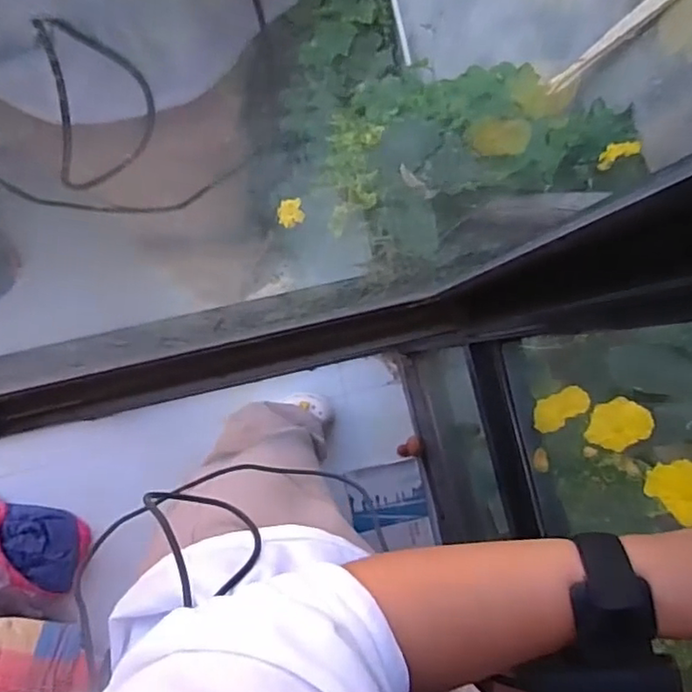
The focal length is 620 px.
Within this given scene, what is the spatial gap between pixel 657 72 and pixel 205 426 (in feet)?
4.197

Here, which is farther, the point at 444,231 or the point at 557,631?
the point at 444,231

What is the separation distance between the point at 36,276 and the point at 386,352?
0.824 metres

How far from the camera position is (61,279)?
1422 mm

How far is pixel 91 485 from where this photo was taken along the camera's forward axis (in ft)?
4.924

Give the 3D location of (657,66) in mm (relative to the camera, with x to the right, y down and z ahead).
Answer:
(630, -558, 1244)

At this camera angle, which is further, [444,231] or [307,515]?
[444,231]

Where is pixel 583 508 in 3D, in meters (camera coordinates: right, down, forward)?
(0.406, 0.278, 1.022)

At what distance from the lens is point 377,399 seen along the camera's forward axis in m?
1.548

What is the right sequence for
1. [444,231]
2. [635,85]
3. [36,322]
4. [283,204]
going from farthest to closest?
[283,204] > [444,231] > [36,322] > [635,85]

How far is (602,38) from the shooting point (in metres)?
1.313

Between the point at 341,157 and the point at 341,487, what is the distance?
1617mm

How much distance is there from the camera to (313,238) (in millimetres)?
2133

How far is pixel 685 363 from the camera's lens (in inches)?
43.09

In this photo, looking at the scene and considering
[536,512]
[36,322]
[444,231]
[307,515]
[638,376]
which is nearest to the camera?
[307,515]

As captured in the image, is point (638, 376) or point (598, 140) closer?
point (638, 376)

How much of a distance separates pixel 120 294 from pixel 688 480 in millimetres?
1242

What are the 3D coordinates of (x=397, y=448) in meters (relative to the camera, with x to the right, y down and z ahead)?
(0.134, 0.263, 1.539)

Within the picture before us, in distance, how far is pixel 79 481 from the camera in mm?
1490

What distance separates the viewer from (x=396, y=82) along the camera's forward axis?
249.1 cm

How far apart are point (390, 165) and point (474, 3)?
555 mm

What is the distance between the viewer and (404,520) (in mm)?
1537
